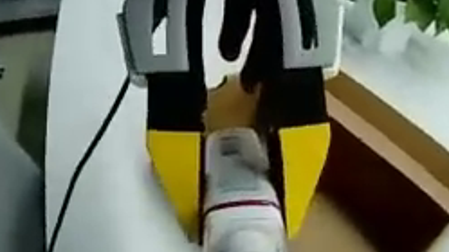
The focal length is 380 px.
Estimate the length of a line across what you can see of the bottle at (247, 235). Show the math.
True size ≈ 2.7 cm
Opposite edges: (204, 235), (285, 235)
Size in pixels = 285 - 204 = 81 px
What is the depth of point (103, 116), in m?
0.491
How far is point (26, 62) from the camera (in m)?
1.870
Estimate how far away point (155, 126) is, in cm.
13.8
